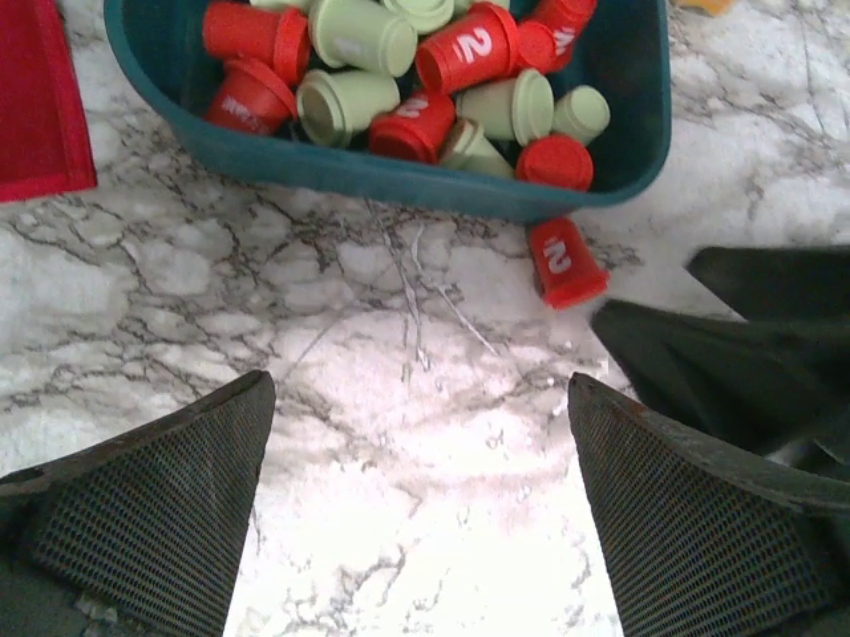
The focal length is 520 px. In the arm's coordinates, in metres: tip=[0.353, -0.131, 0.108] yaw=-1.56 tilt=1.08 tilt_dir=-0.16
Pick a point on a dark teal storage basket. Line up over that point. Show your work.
Dark teal storage basket: at (154, 33)
Going straight down, the gripper lands at: (343, 394)
Offset right in the image: about -0.089 m
Offset up in the image: about 0.148 m
Image right, in the arm's axes = (cos(yaw), sin(yaw)) = (cos(-1.56), sin(-1.56)) = (0.011, -1.000)
Image up, in the arm's axes = (-sin(yaw), cos(yaw)) = (1.000, 0.011)
Move = offset right * image right + offset up * image up = -0.089 * (0.011, -1.000) + 0.148 * (1.000, 0.011) = (0.147, 0.091) m
New position = tip + move = (0.353, -0.131) + (0.147, 0.091) = (0.500, -0.040) m
Distance to move = sqrt(0.147^2 + 0.091^2) = 0.173 m
Lined up already (within 0.02 m)? 0.173 >= 0.02, so no
